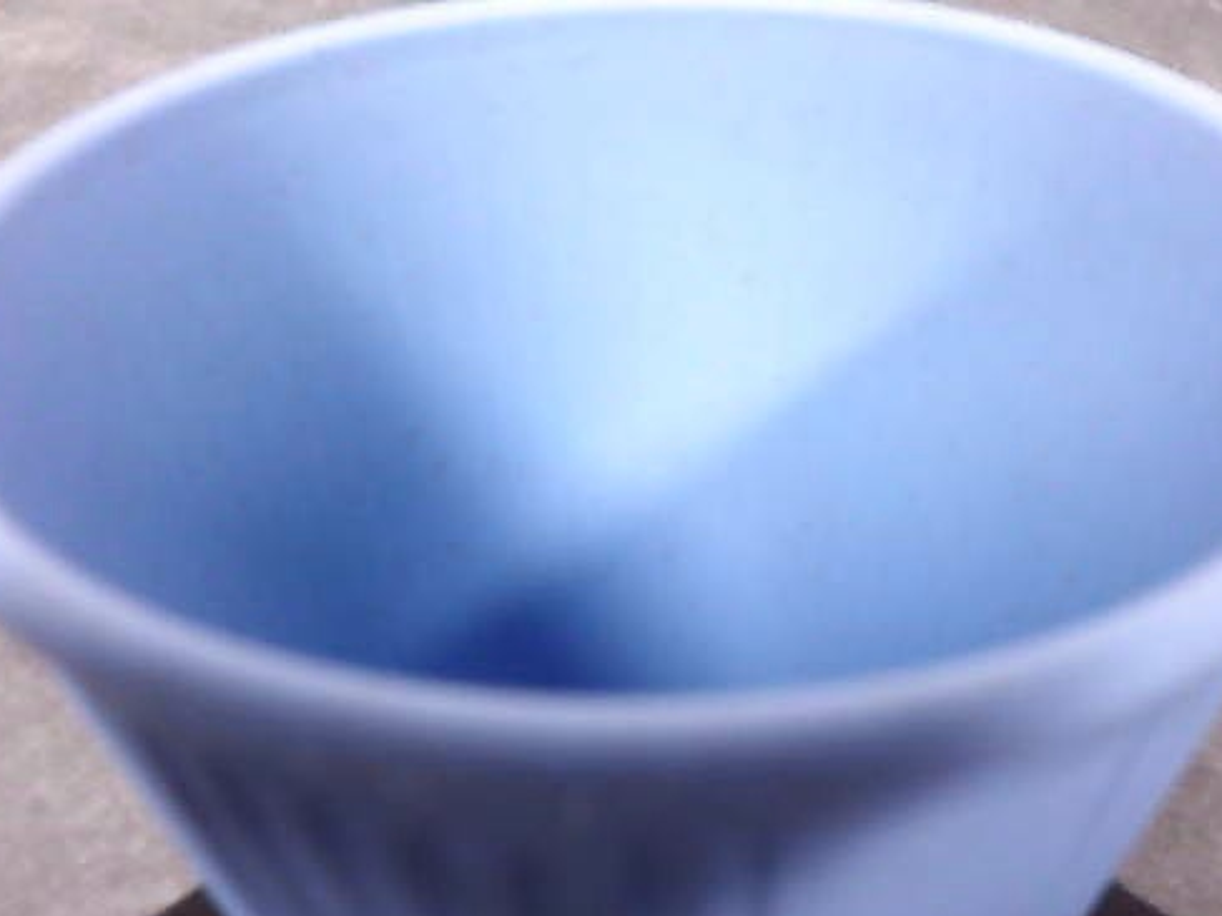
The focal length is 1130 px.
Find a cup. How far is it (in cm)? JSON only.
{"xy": [656, 503], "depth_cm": 11.7}
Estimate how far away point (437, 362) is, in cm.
10.3
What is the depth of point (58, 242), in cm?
7.5
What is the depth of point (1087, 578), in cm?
8.9
